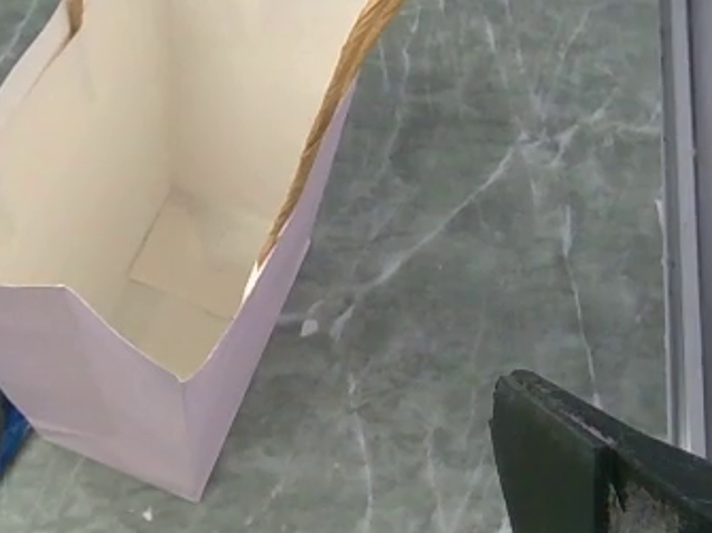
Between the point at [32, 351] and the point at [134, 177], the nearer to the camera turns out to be the point at [32, 351].
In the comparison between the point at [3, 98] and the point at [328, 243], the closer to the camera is the point at [3, 98].
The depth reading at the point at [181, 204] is 44.4 centimeters.
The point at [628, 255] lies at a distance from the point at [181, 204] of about 25.2 centimeters.
